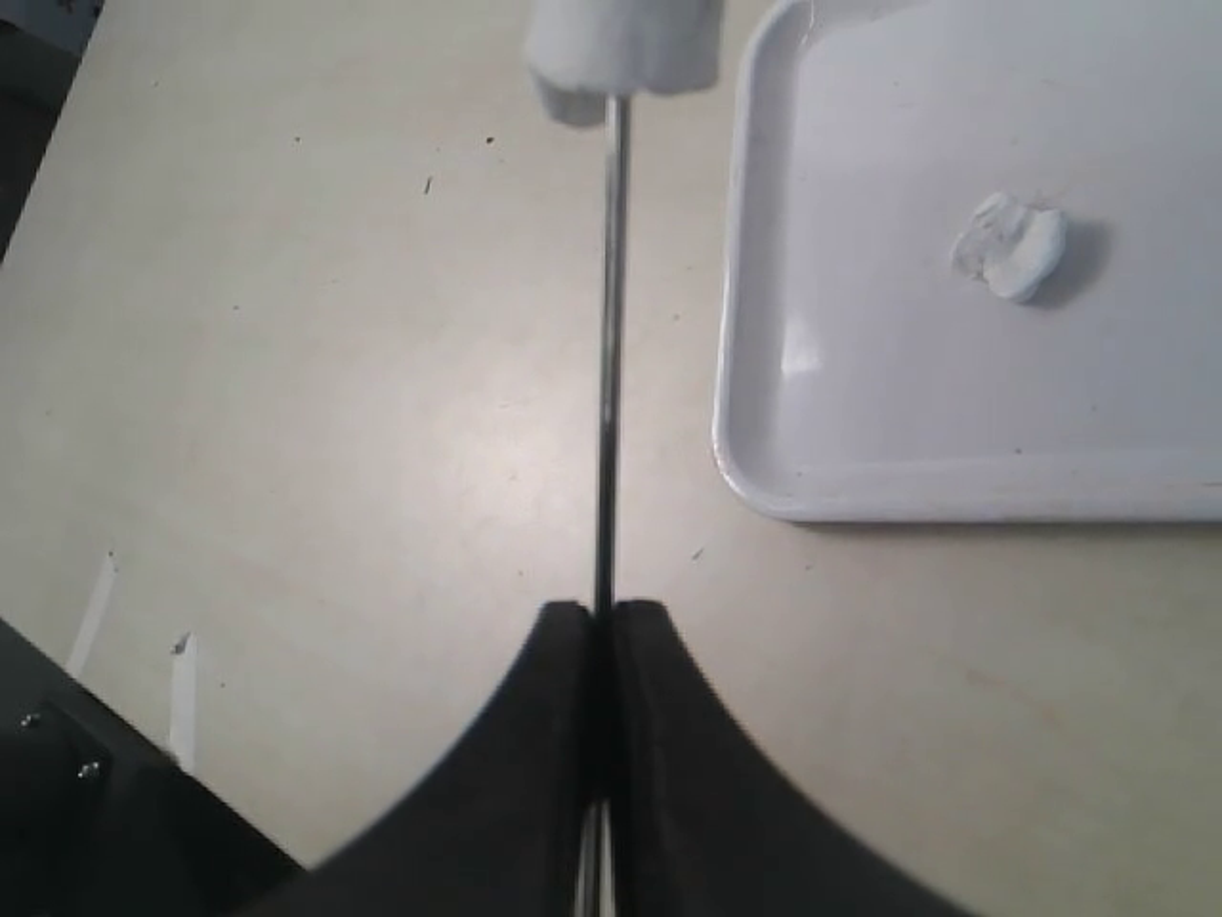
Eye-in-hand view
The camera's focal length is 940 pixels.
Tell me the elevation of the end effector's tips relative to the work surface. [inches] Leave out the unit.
6.4
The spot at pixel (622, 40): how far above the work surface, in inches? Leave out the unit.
8.0
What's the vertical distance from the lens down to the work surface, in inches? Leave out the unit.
10.3
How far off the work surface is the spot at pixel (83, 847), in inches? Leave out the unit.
1.0
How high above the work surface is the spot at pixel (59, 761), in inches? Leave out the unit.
1.2
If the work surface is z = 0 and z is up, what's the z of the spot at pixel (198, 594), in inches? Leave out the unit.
0.0
